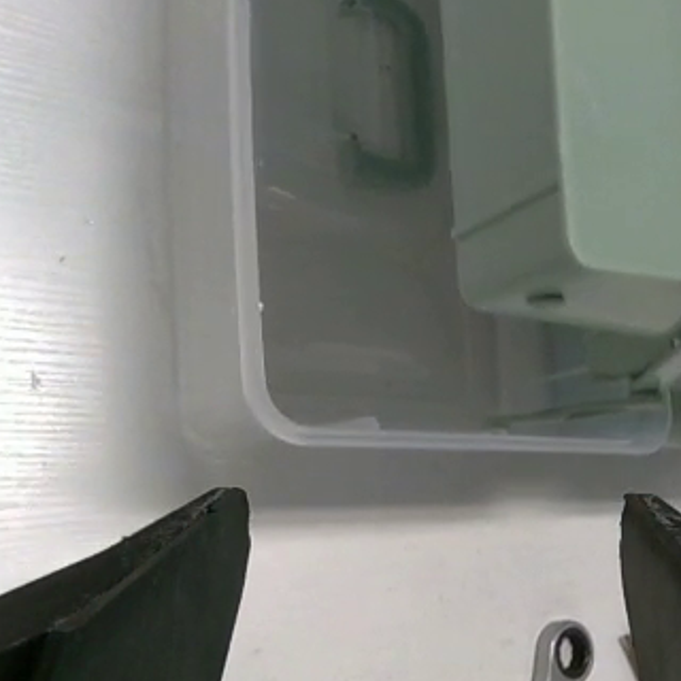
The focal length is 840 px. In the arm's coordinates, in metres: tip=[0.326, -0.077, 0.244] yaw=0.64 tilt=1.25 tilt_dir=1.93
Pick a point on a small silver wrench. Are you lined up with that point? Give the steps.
Small silver wrench: at (565, 654)
Spot straight below the gripper: (64, 578)
Error right in the picture ≈ 0.276 m
Error up in the picture ≈ -0.030 m
Picture right, in the arm's axes = (cos(yaw), sin(yaw)) = (cos(0.64), sin(0.64)) = (0.802, 0.597)
Picture up, in the arm's axes = (-sin(yaw), cos(yaw)) = (-0.597, 0.802)
Move = error right * picture right + error up * picture up = 0.276 * (0.802, 0.597) + (-0.030) * (-0.597, 0.802) = (0.239, 0.141) m
New position = tip + move = (0.326, -0.077) + (0.239, 0.141) = (0.565, 0.064) m
Length of the move = sqrt(0.239^2 + 0.141^2) = 0.277 m
Lined up (within 0.02 m)? 0.277 >= 0.02, so no
